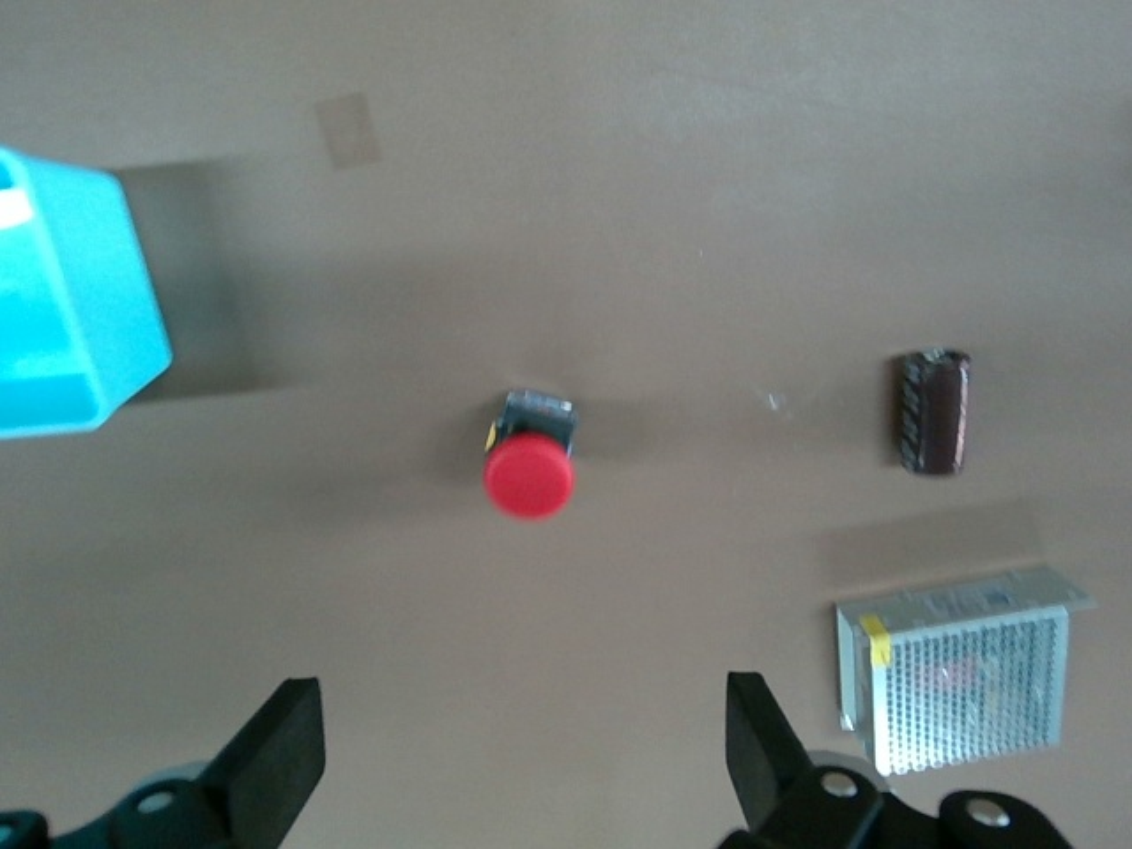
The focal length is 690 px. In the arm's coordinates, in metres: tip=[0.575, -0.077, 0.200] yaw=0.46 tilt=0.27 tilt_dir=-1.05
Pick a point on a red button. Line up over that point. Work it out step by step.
Red button: at (529, 464)
Spot straight below the gripper: (539, 469)
Offset right in the picture ≈ -0.004 m
Offset up in the picture ≈ 0.002 m
Picture right, in the arm's axes = (cos(yaw), sin(yaw)) = (cos(0.46), sin(0.46)) = (0.896, 0.444)
Picture up, in the arm's axes = (-sin(yaw), cos(yaw)) = (-0.444, 0.896)
Move = offset right × picture right + offset up × picture up = -0.004 × (0.896, 0.444) + 0.002 × (-0.444, 0.896) = (-0.004, 0.000) m
New position = tip + move = (0.575, -0.077) + (-0.004, 0.000) = (0.571, -0.077) m
Length of the move = √((-0.004)² + 0.000²) = 0.004 m
Lined up before the move (within 0.02 m)? 0.004 < 0.02, so yes
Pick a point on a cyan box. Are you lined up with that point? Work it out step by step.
Cyan box: at (82, 294)
Spot straight below the gripper: (539, 469)
Offset right in the picture ≈ -0.182 m
Offset up in the picture ≈ 0.076 m
Picture right, in the arm's axes = (cos(yaw), sin(yaw)) = (cos(0.46), sin(0.46)) = (0.896, 0.444)
Picture up, in the arm's axes = (-sin(yaw), cos(yaw)) = (-0.444, 0.896)
Move = offset right × picture right + offset up × picture up = -0.182 × (0.896, 0.444) + 0.076 × (-0.444, 0.896) = (-0.197, -0.013) m
New position = tip + move = (0.575, -0.077) + (-0.197, -0.013) = (0.378, -0.090) m
Length of the move = √((-0.197)² + (-0.013)²) = 0.197 m
Lined up (within 0.02 m)? 0.197 ≥ 0.02, so no
